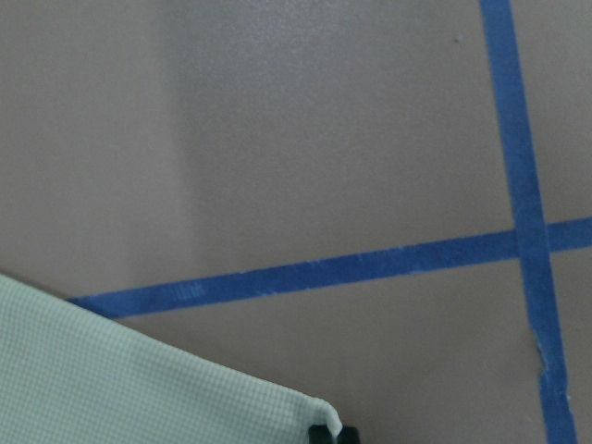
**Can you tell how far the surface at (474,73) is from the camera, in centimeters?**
14.8

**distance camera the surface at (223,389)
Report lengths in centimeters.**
15.0

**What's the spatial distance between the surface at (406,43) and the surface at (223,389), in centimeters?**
13.7

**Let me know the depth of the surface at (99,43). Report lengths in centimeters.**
15.7

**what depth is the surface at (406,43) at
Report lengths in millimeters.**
149

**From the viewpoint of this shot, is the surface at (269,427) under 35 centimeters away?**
Yes

